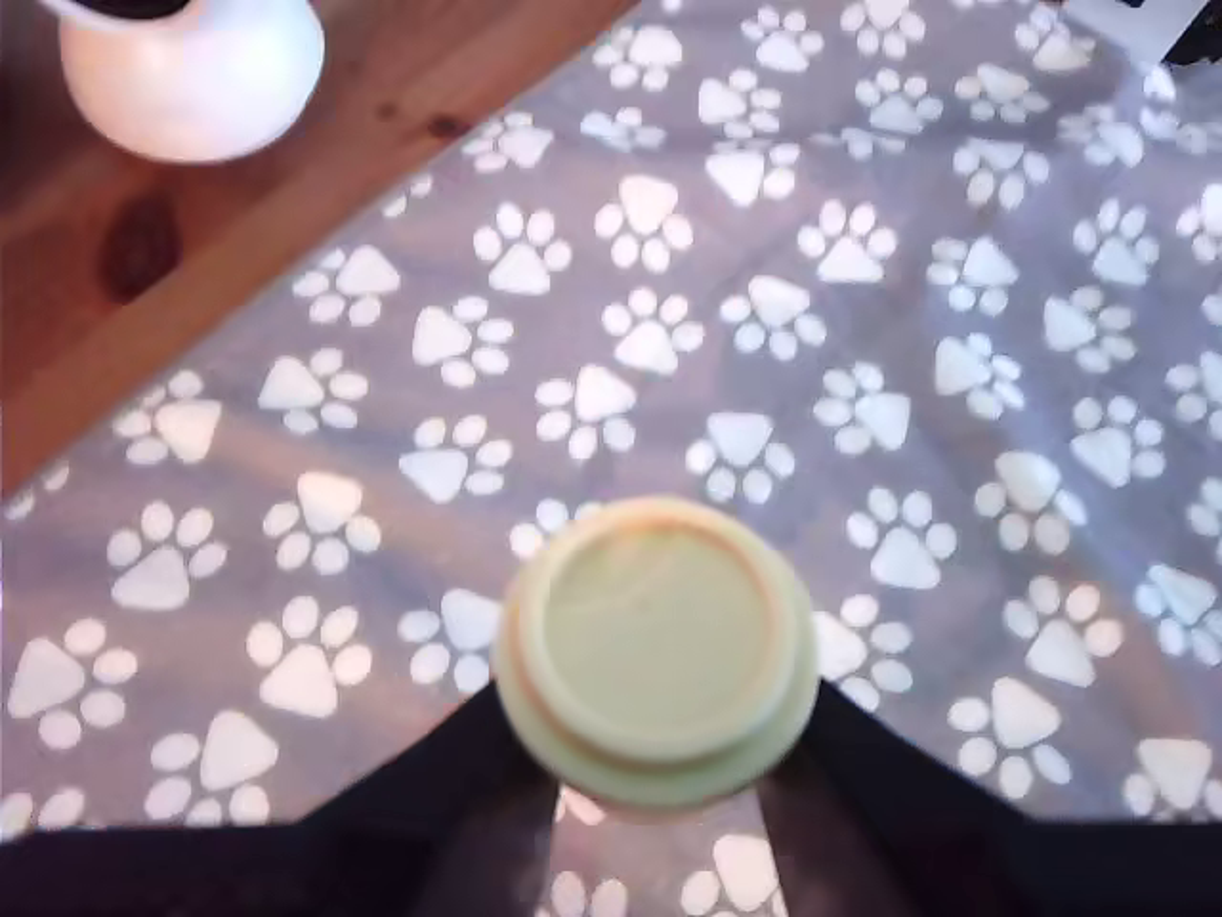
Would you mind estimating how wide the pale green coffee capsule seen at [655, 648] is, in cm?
Something like 3.2 centimeters.
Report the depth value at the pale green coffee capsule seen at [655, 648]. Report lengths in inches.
The camera is 3.3 inches from the pale green coffee capsule seen at [655, 648].
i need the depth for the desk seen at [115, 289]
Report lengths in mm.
Roughly 276 millimeters.
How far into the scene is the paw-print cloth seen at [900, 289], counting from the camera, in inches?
Estimated at 11.7 inches.
